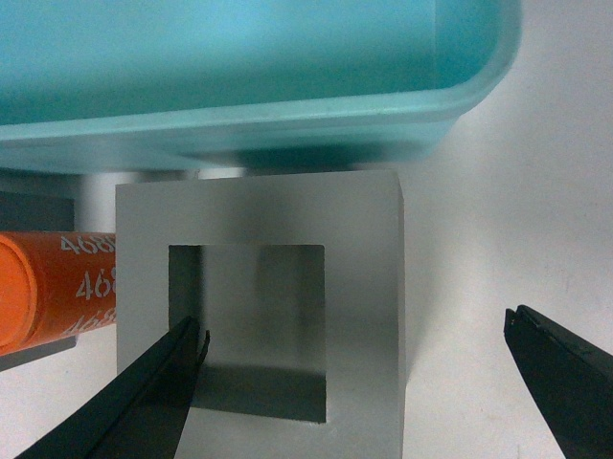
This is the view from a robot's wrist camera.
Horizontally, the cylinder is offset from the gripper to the left.
